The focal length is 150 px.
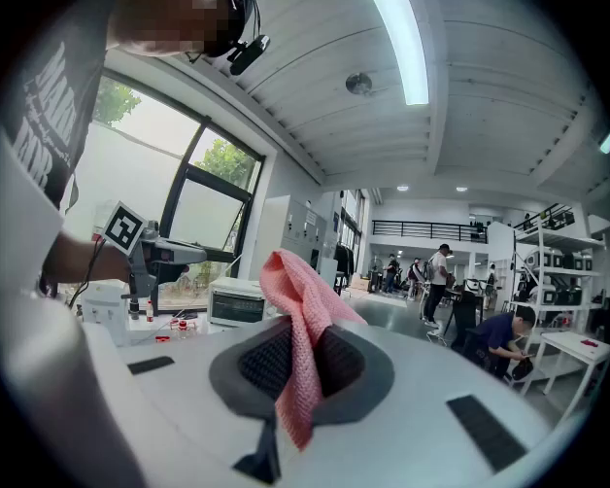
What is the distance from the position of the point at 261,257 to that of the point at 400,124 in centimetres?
219.7

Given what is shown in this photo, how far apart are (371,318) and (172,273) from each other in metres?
3.000

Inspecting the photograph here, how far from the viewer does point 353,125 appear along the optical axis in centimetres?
144.5

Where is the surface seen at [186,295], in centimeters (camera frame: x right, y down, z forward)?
(-142.9, 61.8, 144.2)

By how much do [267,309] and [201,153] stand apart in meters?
1.742

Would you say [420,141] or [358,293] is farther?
[358,293]

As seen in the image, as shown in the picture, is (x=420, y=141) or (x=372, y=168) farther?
(x=372, y=168)

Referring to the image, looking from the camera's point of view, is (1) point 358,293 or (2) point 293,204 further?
(1) point 358,293

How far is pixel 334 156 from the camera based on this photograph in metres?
2.115

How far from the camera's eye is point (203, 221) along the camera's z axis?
4.926 ft

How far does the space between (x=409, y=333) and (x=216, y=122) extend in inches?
154.05

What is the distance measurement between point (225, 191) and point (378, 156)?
218.3 centimetres

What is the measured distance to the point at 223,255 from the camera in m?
1.704

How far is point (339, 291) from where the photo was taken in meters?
3.120

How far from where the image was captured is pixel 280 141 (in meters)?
1.701

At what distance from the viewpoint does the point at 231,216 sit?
1.785 metres

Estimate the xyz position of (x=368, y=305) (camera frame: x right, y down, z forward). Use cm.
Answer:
(157.3, 152.9, 330.1)

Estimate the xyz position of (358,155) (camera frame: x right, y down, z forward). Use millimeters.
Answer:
(816, -1350, 1949)

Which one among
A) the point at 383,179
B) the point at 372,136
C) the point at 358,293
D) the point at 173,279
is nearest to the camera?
the point at 173,279

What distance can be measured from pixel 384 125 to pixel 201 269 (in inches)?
109.67

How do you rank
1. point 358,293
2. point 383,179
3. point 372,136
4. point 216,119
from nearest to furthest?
1. point 216,119
2. point 372,136
3. point 383,179
4. point 358,293

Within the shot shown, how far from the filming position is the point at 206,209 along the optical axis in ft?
4.925

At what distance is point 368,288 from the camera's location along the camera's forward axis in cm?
519.2
